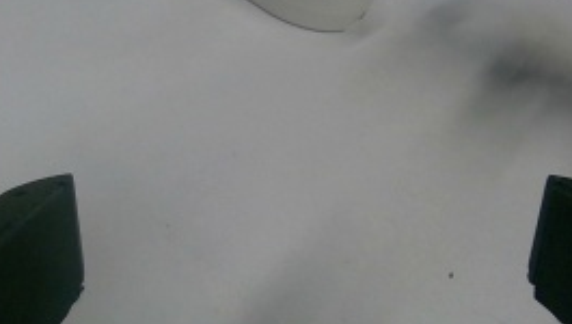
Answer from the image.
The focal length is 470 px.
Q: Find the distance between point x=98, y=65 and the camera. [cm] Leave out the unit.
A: 23.7
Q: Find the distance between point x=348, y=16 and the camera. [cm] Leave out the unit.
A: 31.5
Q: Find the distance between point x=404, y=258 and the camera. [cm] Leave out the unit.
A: 21.9
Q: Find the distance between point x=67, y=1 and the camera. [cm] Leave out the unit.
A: 26.2
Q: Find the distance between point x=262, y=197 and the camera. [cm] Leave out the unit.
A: 21.6
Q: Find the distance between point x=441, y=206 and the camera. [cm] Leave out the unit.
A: 24.8
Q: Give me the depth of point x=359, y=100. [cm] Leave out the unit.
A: 28.4
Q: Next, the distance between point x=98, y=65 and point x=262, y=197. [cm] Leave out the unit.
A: 11.0
